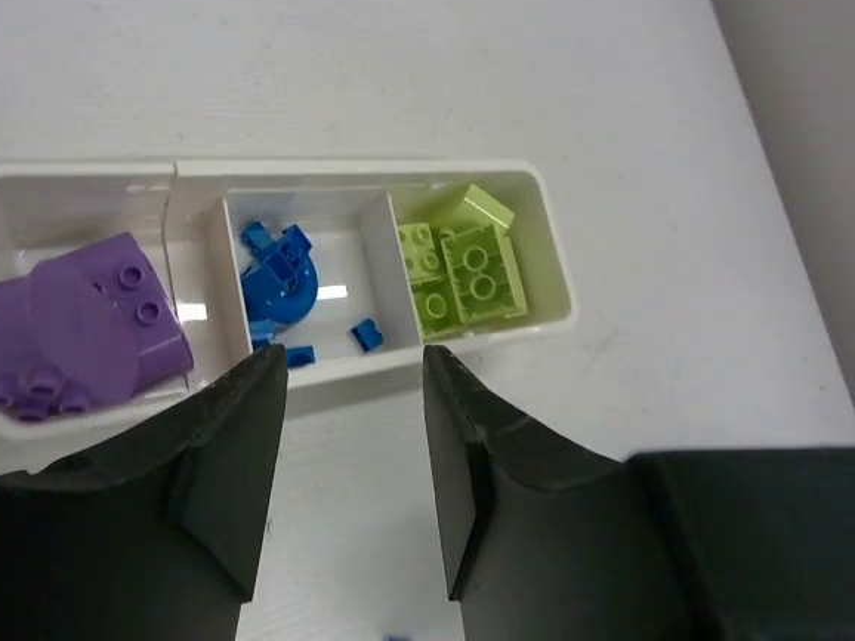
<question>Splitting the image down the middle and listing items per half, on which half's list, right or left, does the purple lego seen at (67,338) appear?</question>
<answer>Left.</answer>
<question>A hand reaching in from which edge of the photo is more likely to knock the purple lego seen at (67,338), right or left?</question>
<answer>Left.</answer>
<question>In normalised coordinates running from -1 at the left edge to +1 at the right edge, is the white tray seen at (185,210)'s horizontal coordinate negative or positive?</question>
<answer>Negative.</answer>
